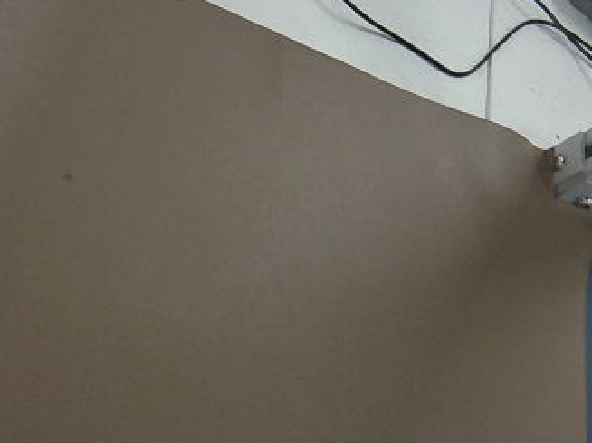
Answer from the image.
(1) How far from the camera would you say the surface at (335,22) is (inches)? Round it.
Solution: 23 in.
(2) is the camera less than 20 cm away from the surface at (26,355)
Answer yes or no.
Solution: no
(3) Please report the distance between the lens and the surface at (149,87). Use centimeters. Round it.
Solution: Looks like 37 cm.
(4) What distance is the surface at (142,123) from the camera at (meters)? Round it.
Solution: About 0.36 m from the camera.
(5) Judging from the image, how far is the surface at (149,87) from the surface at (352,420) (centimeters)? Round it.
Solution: Straight line: 17 cm.
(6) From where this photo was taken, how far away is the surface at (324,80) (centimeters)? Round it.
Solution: Approximately 42 cm.
